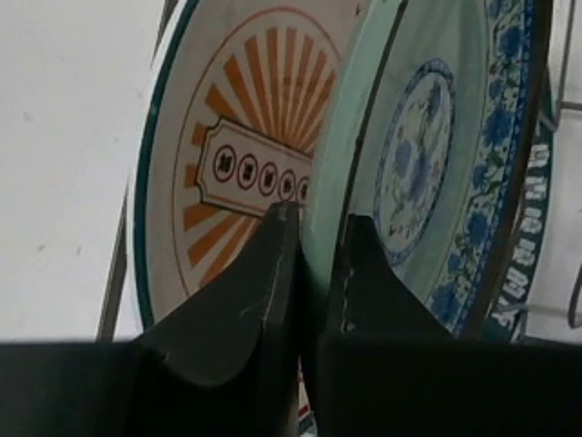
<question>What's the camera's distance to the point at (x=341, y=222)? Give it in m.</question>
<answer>Approximately 0.116 meters.</answer>
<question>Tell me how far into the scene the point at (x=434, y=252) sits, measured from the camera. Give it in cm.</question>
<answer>Approximately 21.4 centimeters.</answer>
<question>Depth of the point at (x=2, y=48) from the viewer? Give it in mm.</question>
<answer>Approximately 429 millimeters.</answer>
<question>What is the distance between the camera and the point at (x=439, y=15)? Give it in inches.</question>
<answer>Approximately 6.8 inches.</answer>
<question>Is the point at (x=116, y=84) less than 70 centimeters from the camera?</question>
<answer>Yes.</answer>
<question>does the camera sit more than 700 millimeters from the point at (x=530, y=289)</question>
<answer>No.</answer>
